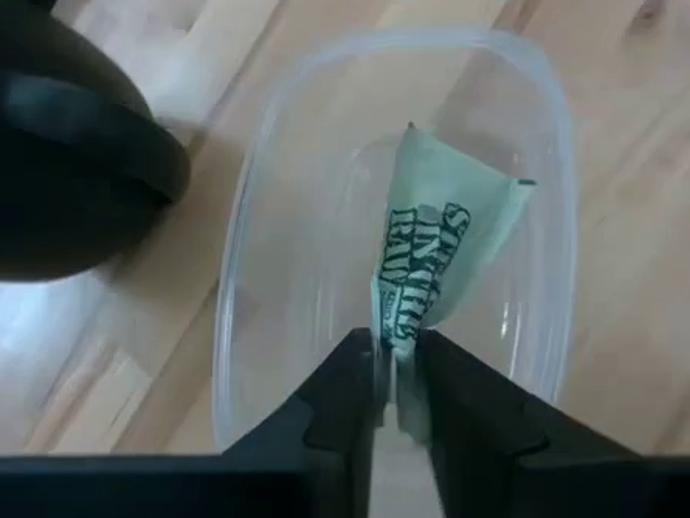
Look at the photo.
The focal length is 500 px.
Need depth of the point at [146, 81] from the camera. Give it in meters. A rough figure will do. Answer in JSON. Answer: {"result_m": 0.24}
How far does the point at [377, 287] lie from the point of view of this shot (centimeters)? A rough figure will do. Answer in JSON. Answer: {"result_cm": 10}
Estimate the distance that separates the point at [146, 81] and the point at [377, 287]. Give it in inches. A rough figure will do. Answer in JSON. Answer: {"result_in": 8}
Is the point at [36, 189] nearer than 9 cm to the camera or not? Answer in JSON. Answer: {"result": false}
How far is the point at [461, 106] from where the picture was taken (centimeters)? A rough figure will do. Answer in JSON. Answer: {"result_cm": 19}
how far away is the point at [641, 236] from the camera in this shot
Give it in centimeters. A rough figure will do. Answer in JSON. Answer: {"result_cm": 16}
